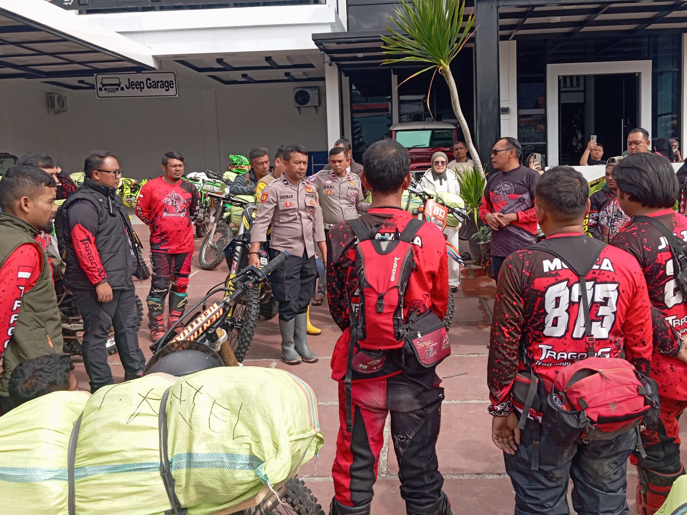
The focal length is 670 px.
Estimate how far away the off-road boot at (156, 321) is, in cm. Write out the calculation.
Opposite edges: (154, 297), (157, 340)
Actual size ≈ 38.8 cm
Apparent size = √((157 - 154)² + (340 - 297)²) = 43 px
Depth = focal length × actual size / apparent size = 670 × 38.8 / 43 = 604.6 cm
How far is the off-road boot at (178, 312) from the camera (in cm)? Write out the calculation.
Opposite edges: (171, 291), (169, 328)
Actual size ≈ 34.7 cm
Apparent size = √((171 - 169)² + (328 - 291)²) = 37 px
Depth = focal length × actual size / apparent size = 670 × 34.7 / 37 = 628.4 cm
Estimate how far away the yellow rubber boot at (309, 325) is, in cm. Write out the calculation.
Opposite edges: (307, 307), (321, 333)
Actual size ≈ 27.3 cm
Apparent size = √((321 - 307)² + (333 - 307)²) = 30 px
Depth = focal length × actual size / apparent size = 670 × 27.3 / 30 = 609.7 cm
